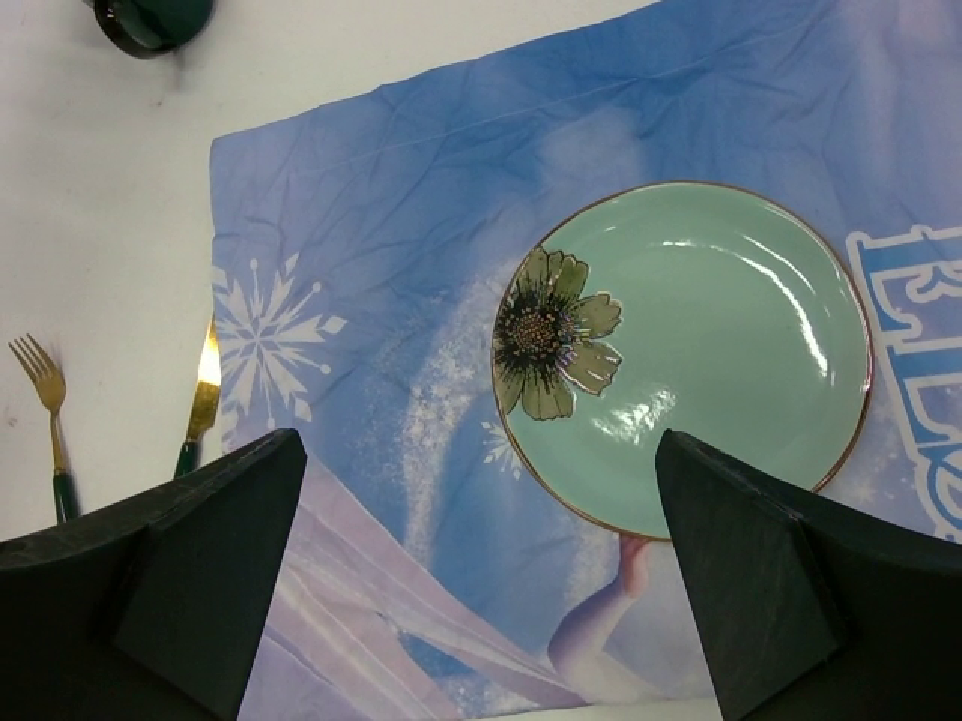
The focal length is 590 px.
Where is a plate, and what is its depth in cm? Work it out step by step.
Position in the image: (707, 344)
Endpoints: (499, 417), (856, 293)
Apparent size = √((856 − 499)² + (417 − 293)²) = 378 px
True size ≈ 20.2 cm
Distance = focal length × true size ÷ apparent size = 590 × 20.2 ÷ 378 = 31.5 cm
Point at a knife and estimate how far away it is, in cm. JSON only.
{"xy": [202, 397], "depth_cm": 40.9}
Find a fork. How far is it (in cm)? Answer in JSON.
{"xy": [47, 397], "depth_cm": 44.4}
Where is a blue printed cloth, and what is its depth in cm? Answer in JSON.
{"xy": [391, 181], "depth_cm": 40.2}
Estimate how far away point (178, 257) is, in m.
0.44
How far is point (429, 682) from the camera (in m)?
0.34
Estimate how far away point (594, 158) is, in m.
0.37
